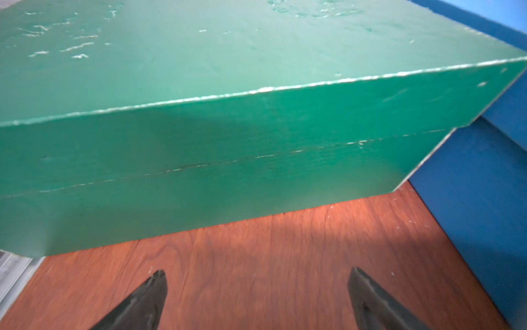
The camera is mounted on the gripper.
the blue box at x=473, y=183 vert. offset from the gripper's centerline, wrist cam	up: 0.7 in
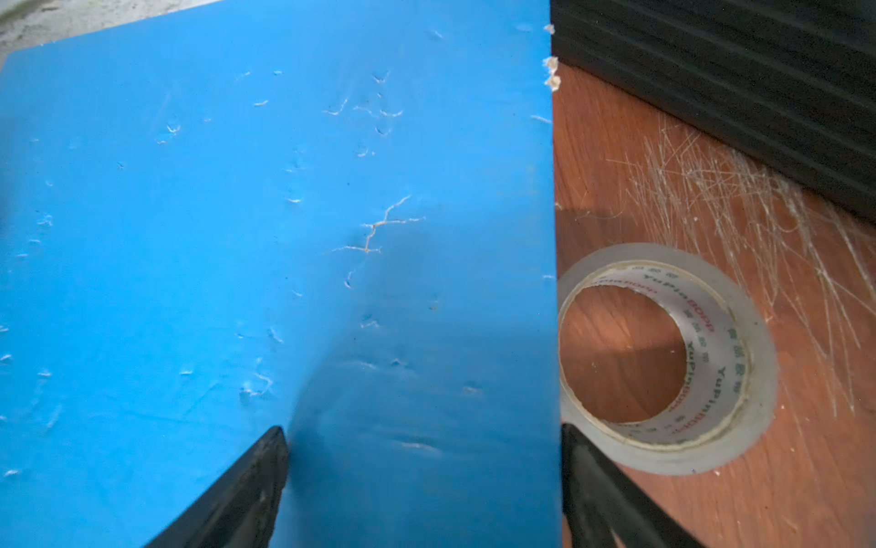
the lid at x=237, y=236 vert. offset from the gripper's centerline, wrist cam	up: 1.8 in
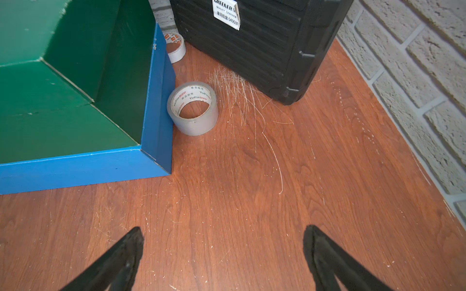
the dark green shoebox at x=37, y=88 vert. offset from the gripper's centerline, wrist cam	up: 2.7 in
